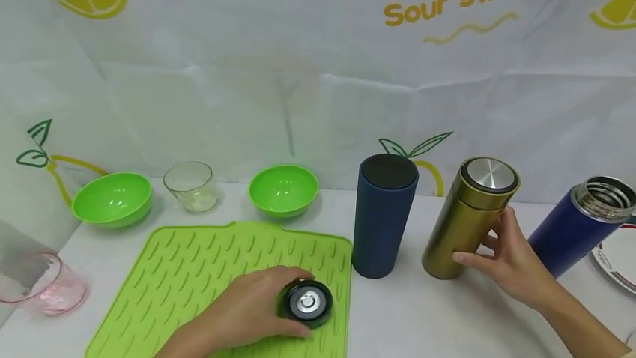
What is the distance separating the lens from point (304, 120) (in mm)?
534

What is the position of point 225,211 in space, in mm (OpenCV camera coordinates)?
(-155, 62, 608)

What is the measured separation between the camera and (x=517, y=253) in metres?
0.39

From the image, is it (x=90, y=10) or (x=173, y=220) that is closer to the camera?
(x=90, y=10)

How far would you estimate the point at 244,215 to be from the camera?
601 mm

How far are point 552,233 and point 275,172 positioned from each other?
0.41m

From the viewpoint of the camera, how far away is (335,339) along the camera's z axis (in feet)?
1.46

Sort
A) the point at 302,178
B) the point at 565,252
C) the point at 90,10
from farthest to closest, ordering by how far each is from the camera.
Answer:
the point at 302,178
the point at 90,10
the point at 565,252

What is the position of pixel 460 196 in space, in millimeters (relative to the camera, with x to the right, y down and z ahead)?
(157, 21, 373)

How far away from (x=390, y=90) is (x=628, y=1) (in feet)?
0.92

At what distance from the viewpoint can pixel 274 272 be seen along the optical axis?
1.413 ft

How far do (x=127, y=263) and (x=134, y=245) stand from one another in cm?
3.5

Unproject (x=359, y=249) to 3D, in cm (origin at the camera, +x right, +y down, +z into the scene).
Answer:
(5.7, 10.7, 47.6)

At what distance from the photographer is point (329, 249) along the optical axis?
0.54m

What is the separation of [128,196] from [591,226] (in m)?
0.65

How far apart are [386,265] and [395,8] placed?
0.36 m

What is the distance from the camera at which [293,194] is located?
59.9 centimetres

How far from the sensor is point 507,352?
417mm

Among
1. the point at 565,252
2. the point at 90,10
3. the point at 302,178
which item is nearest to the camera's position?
the point at 565,252

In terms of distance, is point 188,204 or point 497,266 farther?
point 188,204

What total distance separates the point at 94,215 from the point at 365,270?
1.411ft

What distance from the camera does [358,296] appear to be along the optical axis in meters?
0.48
